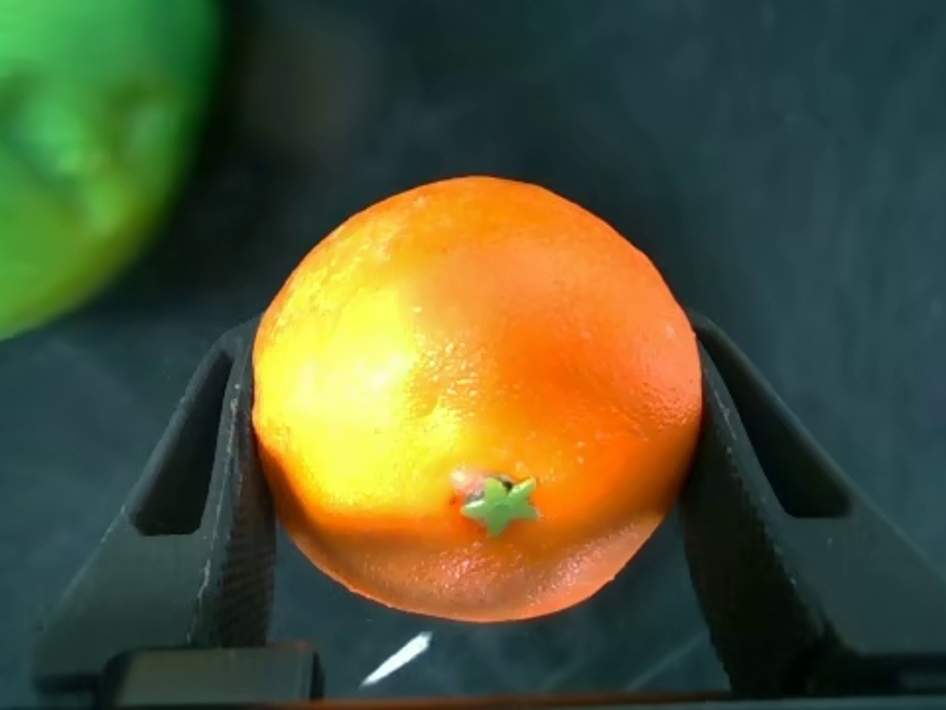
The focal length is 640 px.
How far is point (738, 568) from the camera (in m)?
0.08
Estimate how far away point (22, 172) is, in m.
0.08
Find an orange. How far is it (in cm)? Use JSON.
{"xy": [475, 415], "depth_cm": 7.7}
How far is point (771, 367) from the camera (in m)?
0.19
